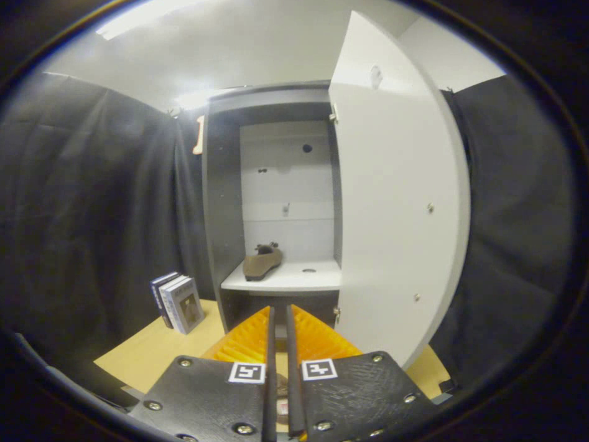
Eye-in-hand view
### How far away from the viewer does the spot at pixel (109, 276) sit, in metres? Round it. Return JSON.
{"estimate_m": 0.54}

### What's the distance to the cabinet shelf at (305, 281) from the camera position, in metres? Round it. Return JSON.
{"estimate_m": 0.55}

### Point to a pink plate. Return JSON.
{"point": null}

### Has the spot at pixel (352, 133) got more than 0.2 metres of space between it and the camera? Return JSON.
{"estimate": true}

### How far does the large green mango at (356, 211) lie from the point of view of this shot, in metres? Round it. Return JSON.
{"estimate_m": null}

